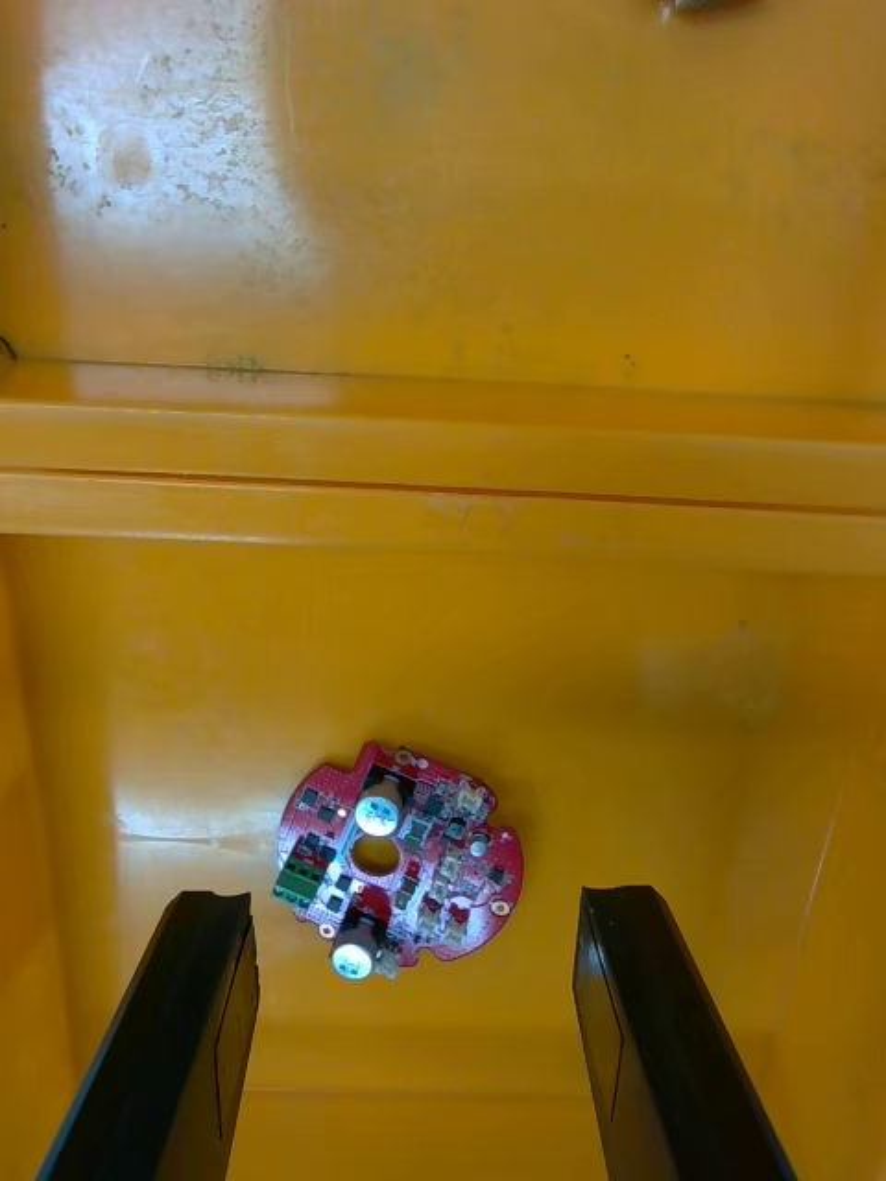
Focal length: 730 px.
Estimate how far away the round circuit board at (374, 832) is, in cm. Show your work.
Real size ≈ 9.3 cm
Endpoints: (321, 766), (471, 953)
Apparent size = √((471 - 321)² + (953 - 766)²) = 240 px
Depth = focal length × real size / apparent size = 730 × 9.3 / 240 = 28.3 cm
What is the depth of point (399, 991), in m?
0.301
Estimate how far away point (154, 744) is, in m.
0.263
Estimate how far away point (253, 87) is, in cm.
19.7
